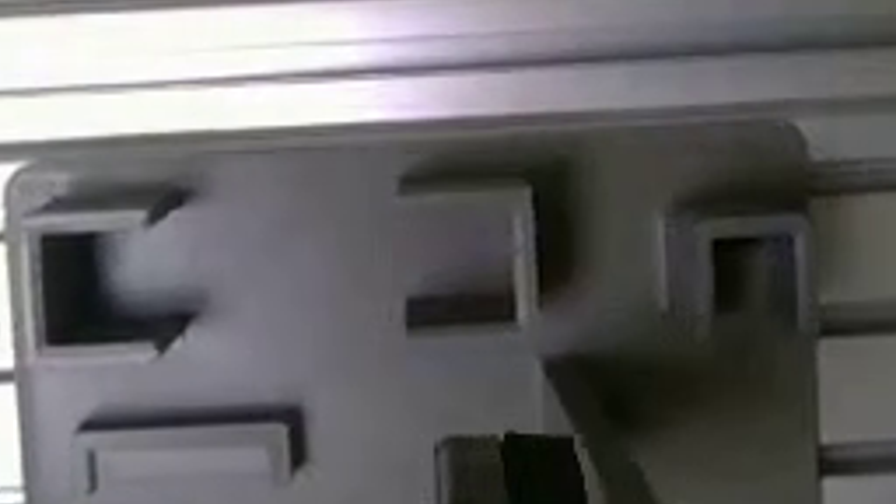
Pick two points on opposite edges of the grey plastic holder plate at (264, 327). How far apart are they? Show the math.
True size: about 21.6 cm
Edges: (20, 394), (814, 366)
Size in the image = sqrt((814 - 20)^2 + (394 - 366)^2) = 794 px
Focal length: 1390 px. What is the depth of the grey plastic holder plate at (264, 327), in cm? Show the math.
Distance = focal length * true size / size in the image = 1390 * 21.6 / 794 = 37.8 cm
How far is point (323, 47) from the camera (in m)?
0.378
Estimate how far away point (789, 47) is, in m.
0.376
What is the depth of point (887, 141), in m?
0.377
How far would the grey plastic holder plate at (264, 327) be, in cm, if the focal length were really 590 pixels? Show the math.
Distance = focal length * true size / size in the image = 590 * 21.6 / 794 = 16.1 cm
